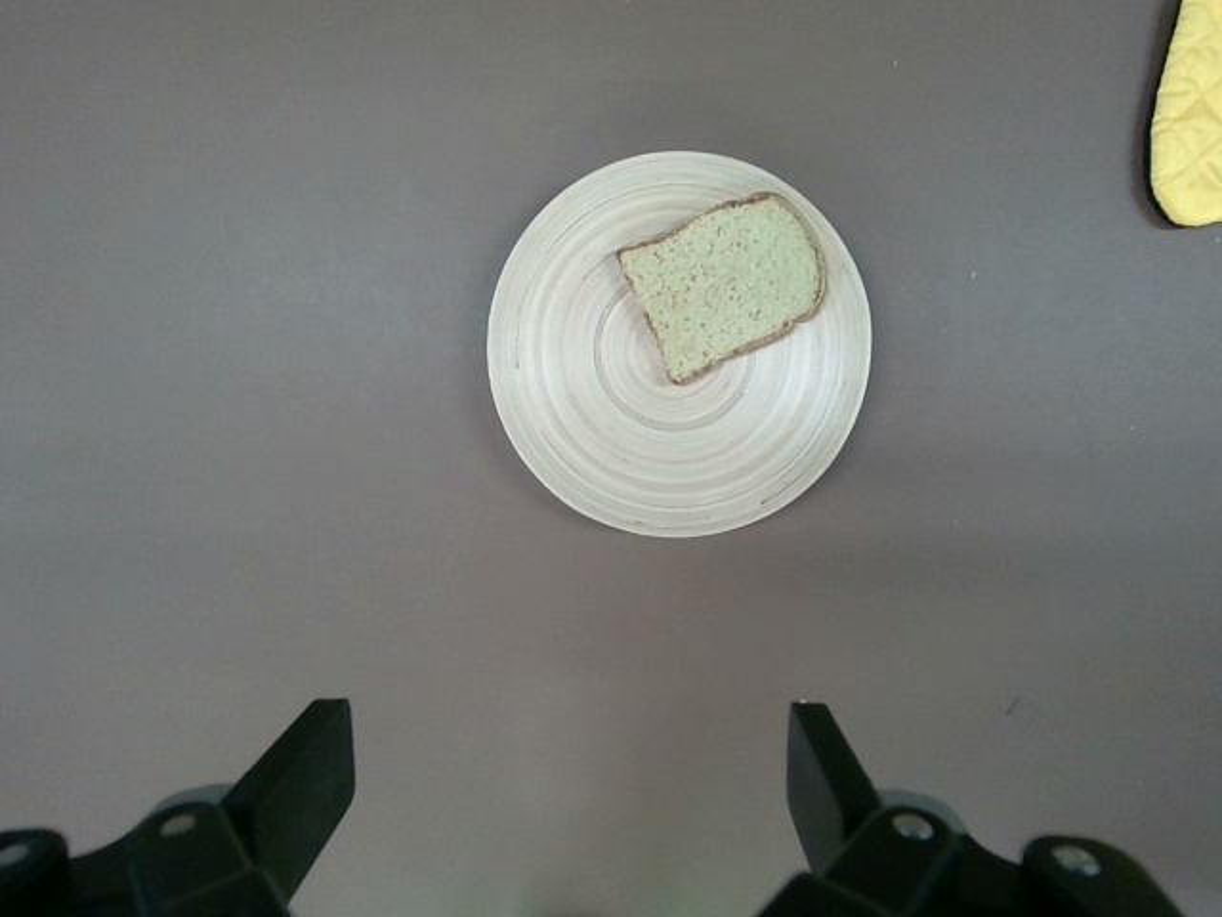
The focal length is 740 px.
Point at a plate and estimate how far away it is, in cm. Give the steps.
Position in the image: (652, 457)
Endpoints: (678, 151), (678, 535)
Size in pixels = 535 - 151 = 384 px
Actual size: about 29.9 cm
Distance from the camera = focal length * actual size / size in pixels = 740 * 29.9 / 384 = 57.6 cm
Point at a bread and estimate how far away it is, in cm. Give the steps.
Position in the image: (728, 281)
Endpoints: (646, 319), (815, 242)
Size in pixels = sqrt((815 - 646)^2 + (319 - 242)^2) = 186 px
Actual size: about 14.0 cm
Distance from the camera = focal length * actual size / size in pixels = 740 * 14.0 / 186 = 55.7 cm
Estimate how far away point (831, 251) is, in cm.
56.5
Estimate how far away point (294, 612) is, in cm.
66.3
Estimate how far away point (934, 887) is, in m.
0.09
